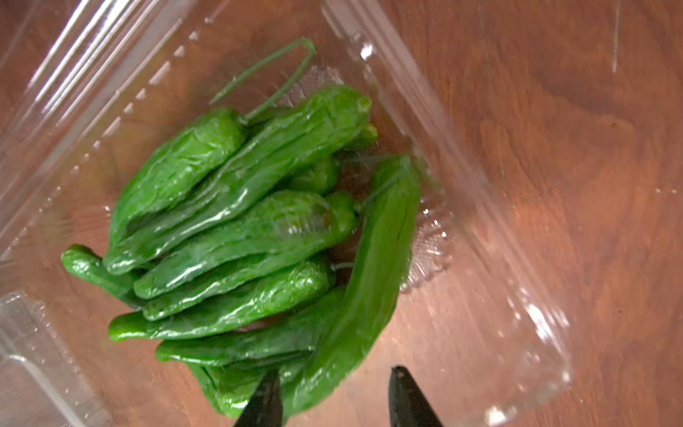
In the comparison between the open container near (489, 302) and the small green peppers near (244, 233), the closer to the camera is the small green peppers.
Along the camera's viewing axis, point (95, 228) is 0.166 m out.
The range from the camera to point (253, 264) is 0.117 m.
